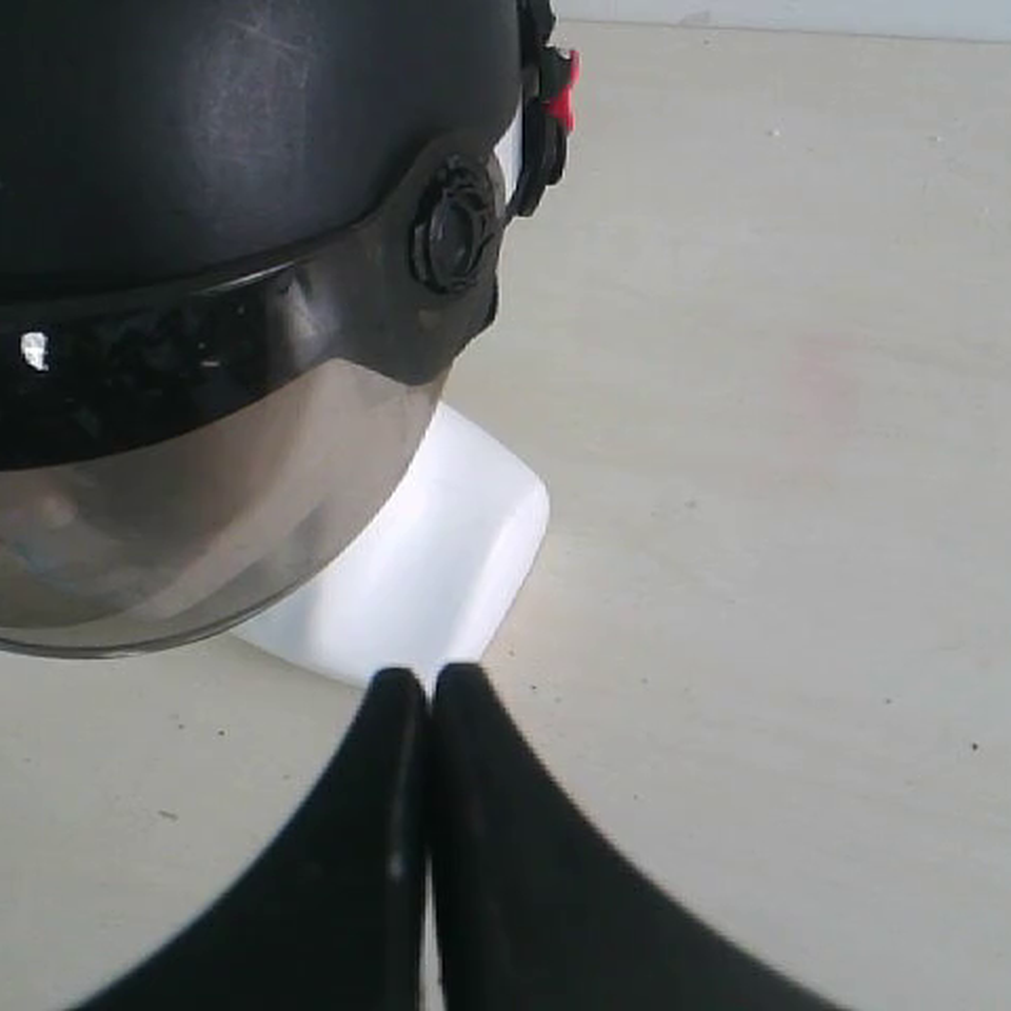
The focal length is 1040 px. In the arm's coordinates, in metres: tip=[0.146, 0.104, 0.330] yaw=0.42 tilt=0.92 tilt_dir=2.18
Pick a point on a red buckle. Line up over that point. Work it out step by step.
Red buckle: at (559, 87)
Spot straight below the gripper: (623, 988)
Error right in the image ~ 0.017 m, after correcting for the viewing angle (in raw pixels, the point is left of the landing spot)
Error up in the image ~ 0.240 m
Image right, in the arm's axes = (cos(yaw), sin(yaw)) = (cos(0.42), sin(0.42)) = (0.913, 0.408)
Image up, in the arm's axes = (-sin(yaw), cos(yaw)) = (-0.408, 0.913)
Move = error right * image right + error up * image up = 0.017 * (0.913, 0.408) + 0.240 * (-0.408, 0.913) = (-0.082, 0.226) m
Goal = tip + move = (0.146, 0.104) + (-0.082, 0.226) = (0.064, 0.330) m
Distance to move = sqrt((-0.082)**2 + 0.226**2) = 0.240 m
Lined up to begin with (within 0.02 m)? 0.240 >= 0.02, so no
